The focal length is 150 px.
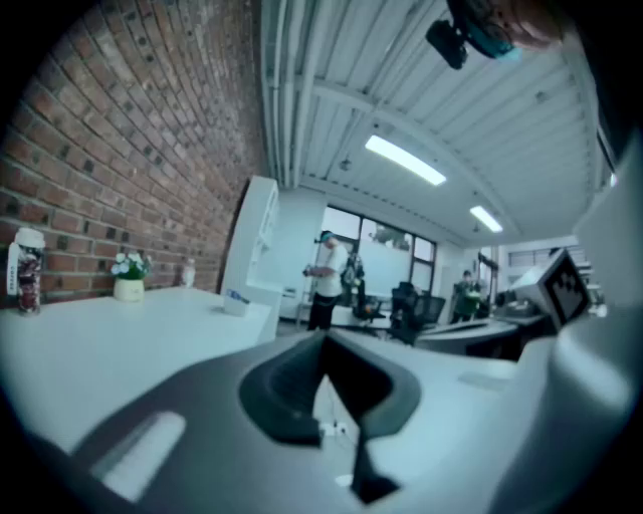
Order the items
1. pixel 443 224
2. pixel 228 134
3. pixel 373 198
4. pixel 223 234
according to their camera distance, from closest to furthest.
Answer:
pixel 228 134
pixel 223 234
pixel 373 198
pixel 443 224

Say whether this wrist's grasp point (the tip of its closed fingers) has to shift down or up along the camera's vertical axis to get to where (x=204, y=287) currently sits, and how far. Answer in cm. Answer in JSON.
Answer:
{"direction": "down", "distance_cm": 20.4}

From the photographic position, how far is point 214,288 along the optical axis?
1.29 m

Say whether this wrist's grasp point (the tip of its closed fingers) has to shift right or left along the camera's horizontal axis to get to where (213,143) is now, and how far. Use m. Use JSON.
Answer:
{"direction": "left", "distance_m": 0.716}

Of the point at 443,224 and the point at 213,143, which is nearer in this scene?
the point at 213,143

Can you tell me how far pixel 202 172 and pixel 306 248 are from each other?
219.5 centimetres

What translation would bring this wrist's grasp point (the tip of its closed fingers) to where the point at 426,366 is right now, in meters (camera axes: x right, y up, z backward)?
(0.033, 0.010, 0.065)

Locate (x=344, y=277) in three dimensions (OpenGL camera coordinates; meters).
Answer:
(0.247, -0.231, -1.727)

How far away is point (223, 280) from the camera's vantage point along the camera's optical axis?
4.356 ft

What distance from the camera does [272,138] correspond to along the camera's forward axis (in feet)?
5.37

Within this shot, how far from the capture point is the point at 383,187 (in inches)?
110.96

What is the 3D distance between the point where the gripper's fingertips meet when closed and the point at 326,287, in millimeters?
1593

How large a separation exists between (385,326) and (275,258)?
2.73 metres

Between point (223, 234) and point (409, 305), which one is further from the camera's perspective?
point (409, 305)

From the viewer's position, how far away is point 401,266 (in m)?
3.69

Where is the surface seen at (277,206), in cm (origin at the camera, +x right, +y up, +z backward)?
(-69.6, 80.0, -223.1)

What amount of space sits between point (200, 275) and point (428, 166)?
268.7 cm

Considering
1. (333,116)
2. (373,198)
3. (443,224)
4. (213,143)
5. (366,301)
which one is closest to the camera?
(213,143)

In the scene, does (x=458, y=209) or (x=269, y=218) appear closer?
(x=269, y=218)

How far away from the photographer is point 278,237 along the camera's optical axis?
2.70 m

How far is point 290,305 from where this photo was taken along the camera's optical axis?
8.779ft

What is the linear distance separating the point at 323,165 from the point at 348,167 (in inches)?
34.07

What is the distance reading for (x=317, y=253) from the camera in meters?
3.07

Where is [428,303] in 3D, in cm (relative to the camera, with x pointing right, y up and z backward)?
(147.5, -64.4, -181.6)

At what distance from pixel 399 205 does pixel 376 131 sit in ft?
7.04

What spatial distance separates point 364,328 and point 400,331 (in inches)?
40.46

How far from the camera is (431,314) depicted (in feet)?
5.52
